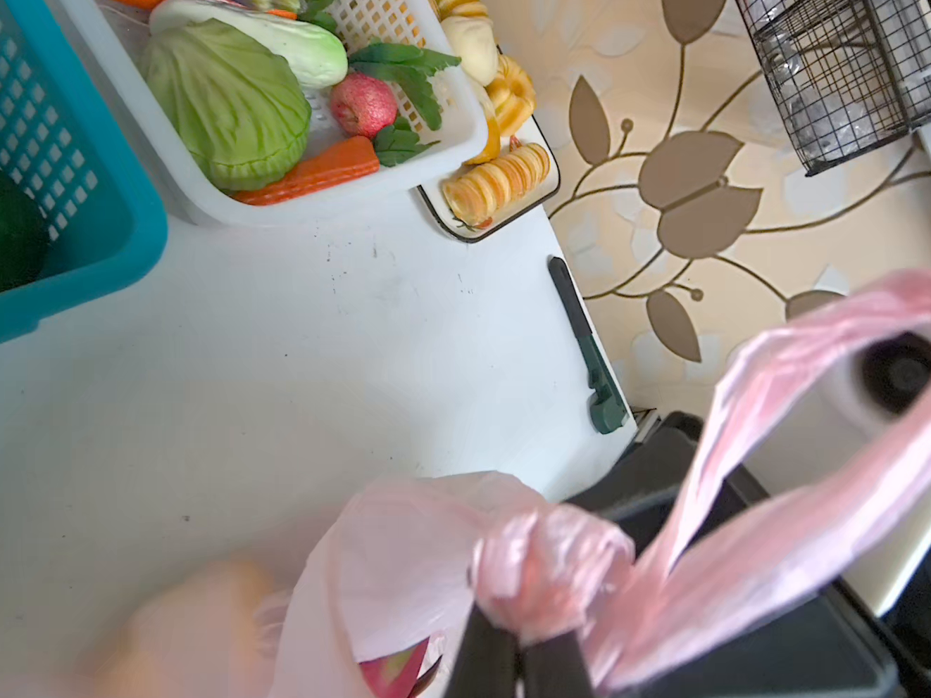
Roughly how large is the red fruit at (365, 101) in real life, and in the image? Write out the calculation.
True span ≈ 5.3 cm
Endpoints: (337, 121), (388, 85)
Span in the image = √((388 - 337)² + (121 - 85)²) = 62 px
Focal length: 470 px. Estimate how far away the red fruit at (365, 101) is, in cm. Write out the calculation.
Depth = focal length · true span / span in the image = 470 · 5.3 / 62 = 40.2 cm
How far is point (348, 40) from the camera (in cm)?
44.3
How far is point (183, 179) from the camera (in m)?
0.239
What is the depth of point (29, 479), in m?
0.243
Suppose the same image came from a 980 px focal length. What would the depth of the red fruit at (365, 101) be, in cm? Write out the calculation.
Depth = focal length · true span / span in the image = 980 · 5.3 / 62 = 83.8 cm
